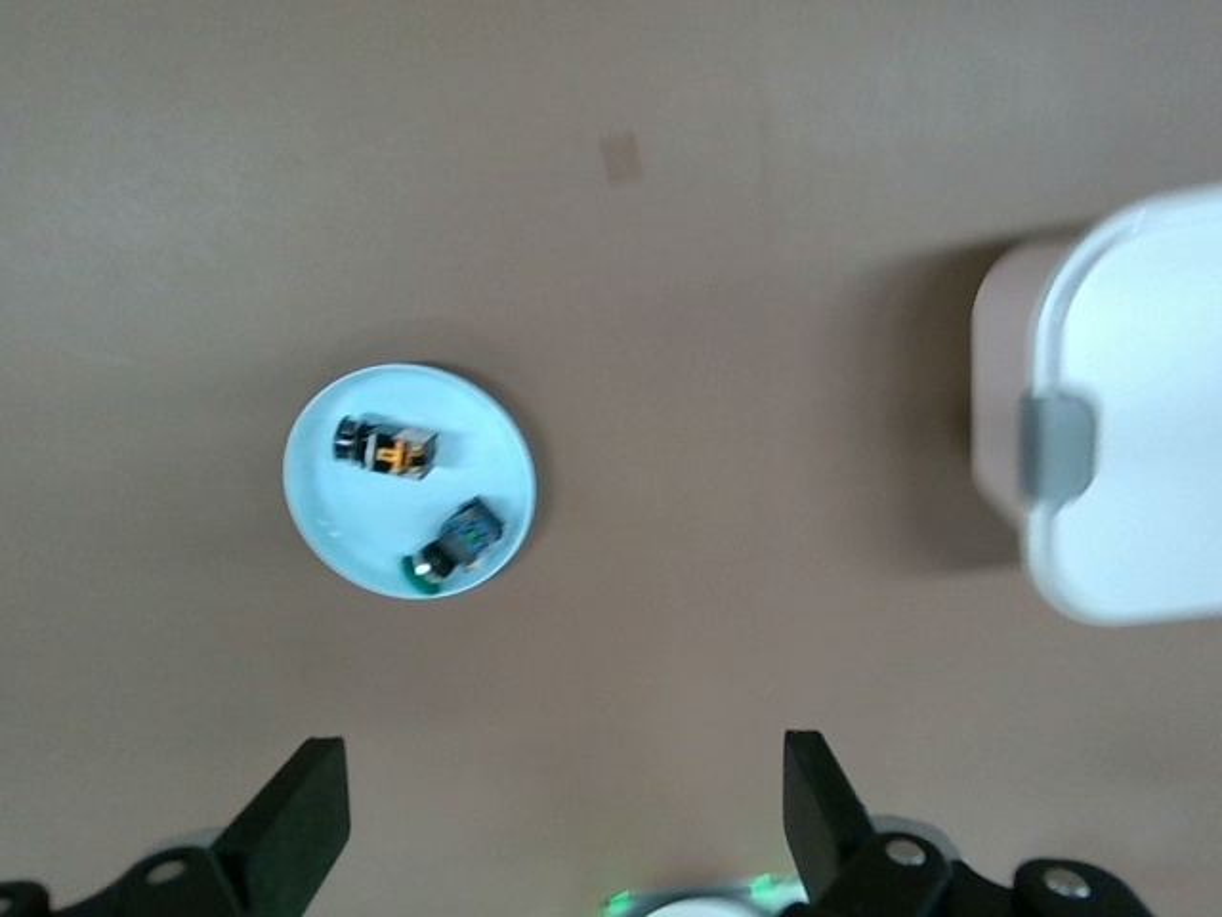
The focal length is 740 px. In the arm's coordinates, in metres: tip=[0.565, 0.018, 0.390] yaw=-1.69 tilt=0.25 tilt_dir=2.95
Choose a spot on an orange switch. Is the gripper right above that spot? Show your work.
Orange switch: at (386, 447)
Spot straight below the gripper: (610, 368)
Gap right in the image ≈ -0.160 m
Gap up in the image ≈ -0.047 m
Image right, in the arm's axes = (cos(yaw), sin(yaw)) = (cos(-1.69), sin(-1.69)) = (-0.119, -0.993)
Image up, in the arm's axes = (-sin(yaw), cos(yaw)) = (0.993, -0.119)
Move = gap right * image right + gap up * image up = -0.160 * (-0.119, -0.993) + (-0.047) * (0.993, -0.119) = (-0.028, 0.164) m
New position = tip + move = (0.565, 0.018) + (-0.028, 0.164) = (0.537, 0.182) m
Distance to move = sqrt((-0.028)^2 + 0.164^2) = 0.166 m
Lined up (within 0.02 m)? 0.166 >= 0.02, so no
